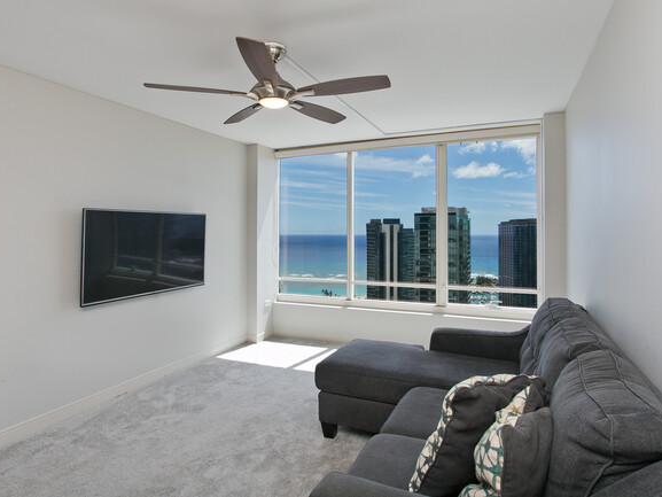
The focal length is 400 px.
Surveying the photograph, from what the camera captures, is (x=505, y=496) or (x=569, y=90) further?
(x=569, y=90)

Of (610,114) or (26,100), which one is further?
(26,100)

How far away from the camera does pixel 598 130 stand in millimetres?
2236

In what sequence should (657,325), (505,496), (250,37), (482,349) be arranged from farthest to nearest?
(482,349)
(250,37)
(657,325)
(505,496)

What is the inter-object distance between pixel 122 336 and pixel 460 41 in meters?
3.51

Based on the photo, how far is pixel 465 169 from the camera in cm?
454

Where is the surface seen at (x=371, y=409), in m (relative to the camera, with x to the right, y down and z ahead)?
(0.26, 1.02, 2.51)

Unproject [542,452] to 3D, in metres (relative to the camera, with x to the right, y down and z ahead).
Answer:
(0.58, 0.56, 1.06)

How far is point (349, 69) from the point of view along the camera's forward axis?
276 centimetres

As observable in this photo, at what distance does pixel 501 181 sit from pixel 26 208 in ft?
14.3

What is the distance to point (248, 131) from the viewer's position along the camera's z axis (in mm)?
4413

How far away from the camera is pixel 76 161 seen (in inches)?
125

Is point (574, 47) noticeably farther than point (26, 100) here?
No

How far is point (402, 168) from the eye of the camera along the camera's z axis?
487 cm

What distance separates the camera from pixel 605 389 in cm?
114

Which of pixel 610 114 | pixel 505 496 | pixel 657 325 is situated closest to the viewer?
pixel 505 496

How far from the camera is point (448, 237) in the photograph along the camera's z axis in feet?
15.2

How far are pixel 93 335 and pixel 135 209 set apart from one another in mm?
1136

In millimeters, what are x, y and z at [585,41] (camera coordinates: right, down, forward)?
(1512, -1225, 2298)

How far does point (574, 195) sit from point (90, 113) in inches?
155

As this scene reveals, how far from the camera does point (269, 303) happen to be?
531cm

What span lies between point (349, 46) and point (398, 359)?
2033 mm

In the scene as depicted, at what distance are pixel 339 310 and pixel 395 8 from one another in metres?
3.64
